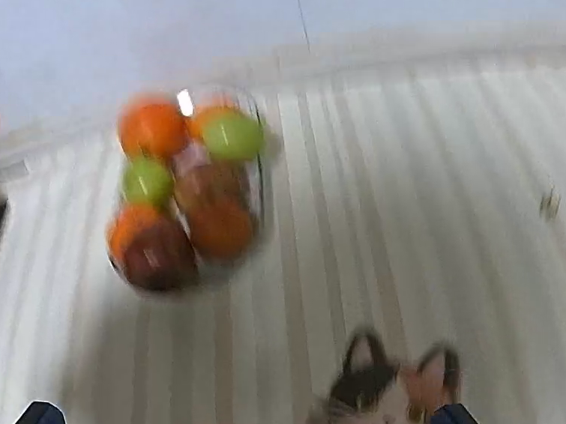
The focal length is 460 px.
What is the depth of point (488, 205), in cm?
40.1
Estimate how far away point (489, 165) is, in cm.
42.2
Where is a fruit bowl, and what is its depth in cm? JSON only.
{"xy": [196, 182], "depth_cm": 41.8}
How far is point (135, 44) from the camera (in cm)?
48.9
